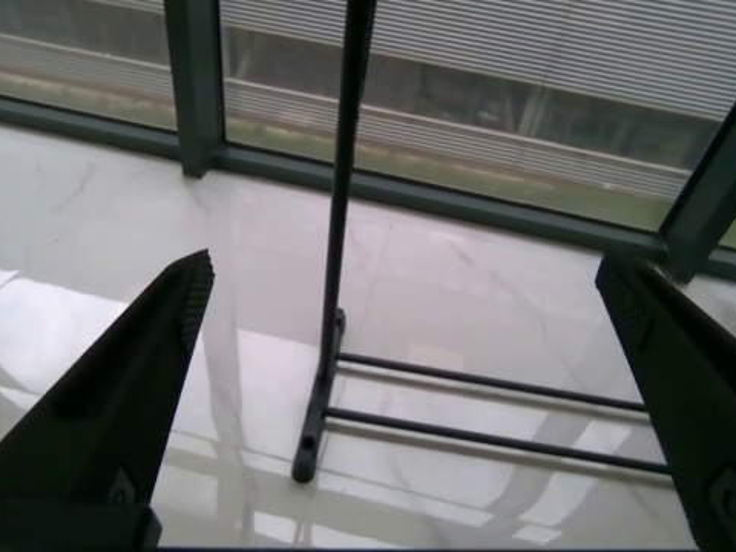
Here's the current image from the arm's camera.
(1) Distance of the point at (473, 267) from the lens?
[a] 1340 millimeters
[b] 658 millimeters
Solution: a
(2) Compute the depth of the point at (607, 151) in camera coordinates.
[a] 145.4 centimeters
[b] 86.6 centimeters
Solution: a
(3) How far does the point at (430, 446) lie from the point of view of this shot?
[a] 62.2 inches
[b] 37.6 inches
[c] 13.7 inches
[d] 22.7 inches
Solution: b
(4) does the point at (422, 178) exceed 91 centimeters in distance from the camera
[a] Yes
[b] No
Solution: a
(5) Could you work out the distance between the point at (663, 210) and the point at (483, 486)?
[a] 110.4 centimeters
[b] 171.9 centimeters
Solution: a
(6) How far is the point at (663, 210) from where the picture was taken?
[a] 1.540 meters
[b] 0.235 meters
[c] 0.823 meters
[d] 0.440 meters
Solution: a
